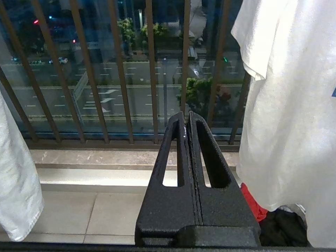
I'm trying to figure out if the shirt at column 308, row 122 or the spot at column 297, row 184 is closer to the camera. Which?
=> The shirt at column 308, row 122
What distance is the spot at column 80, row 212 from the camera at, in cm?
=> 117.0 centimeters
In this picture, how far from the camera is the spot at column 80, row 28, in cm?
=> 83.4 centimeters
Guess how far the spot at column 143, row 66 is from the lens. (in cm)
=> 92.7 centimeters
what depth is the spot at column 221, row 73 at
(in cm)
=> 93.4 centimeters
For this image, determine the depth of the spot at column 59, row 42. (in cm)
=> 87.4 centimeters
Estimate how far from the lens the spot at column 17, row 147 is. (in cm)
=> 67.8 centimeters
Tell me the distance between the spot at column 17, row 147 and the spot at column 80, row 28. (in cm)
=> 47.2 centimeters
